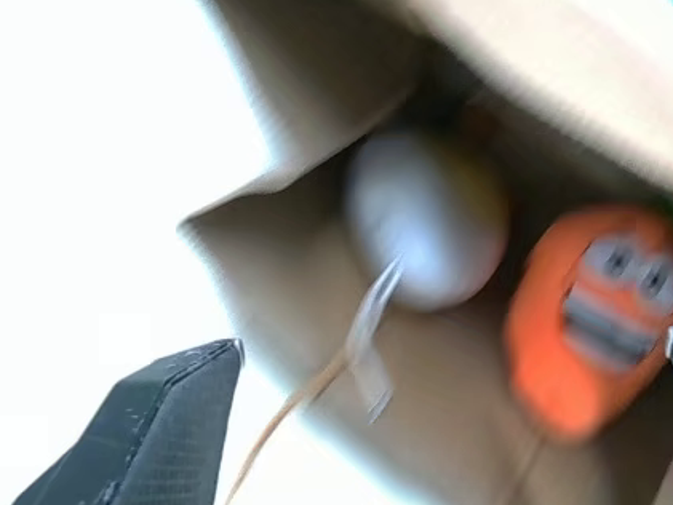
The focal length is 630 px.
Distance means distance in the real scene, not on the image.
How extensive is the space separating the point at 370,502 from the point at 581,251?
10.1 centimetres

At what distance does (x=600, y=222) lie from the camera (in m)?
0.20

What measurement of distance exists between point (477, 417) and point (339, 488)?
0.05 meters

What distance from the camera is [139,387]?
76 mm

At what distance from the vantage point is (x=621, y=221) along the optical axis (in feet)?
0.64

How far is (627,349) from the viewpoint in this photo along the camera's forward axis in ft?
0.59

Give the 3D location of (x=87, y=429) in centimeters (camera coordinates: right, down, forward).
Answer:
(-2.7, 1.9, 6.9)

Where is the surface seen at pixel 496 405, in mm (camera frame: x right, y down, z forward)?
(53, 50, 202)

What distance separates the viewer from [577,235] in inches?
7.74

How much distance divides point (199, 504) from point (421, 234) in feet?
0.46

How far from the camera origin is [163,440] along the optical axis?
7.2cm

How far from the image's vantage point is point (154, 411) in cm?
7.2

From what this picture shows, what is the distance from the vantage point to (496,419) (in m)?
0.20

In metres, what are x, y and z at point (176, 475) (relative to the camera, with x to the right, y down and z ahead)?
(-0.019, 0.026, 0.074)

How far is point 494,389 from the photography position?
8.08 inches
